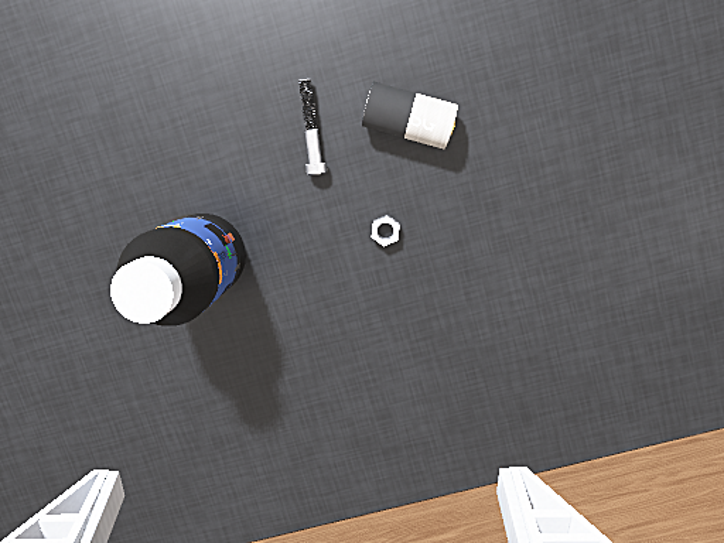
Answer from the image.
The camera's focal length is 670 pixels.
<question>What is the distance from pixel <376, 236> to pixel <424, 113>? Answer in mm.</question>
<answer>78 mm</answer>
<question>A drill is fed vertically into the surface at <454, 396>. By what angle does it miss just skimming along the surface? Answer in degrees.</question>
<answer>90°</answer>
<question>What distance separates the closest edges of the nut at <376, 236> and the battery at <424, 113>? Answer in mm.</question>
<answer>47 mm</answer>
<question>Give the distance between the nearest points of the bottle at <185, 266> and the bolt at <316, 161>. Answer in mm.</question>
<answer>57 mm</answer>
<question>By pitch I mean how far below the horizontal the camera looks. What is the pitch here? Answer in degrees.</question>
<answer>78°</answer>
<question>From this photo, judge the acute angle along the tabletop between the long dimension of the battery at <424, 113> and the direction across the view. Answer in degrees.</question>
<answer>15°</answer>
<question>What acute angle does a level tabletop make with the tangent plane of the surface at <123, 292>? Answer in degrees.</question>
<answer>0°</answer>
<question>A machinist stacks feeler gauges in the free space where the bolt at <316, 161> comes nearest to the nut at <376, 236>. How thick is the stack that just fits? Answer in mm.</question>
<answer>40 mm</answer>
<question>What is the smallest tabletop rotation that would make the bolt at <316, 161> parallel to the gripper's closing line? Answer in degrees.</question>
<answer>83°</answer>
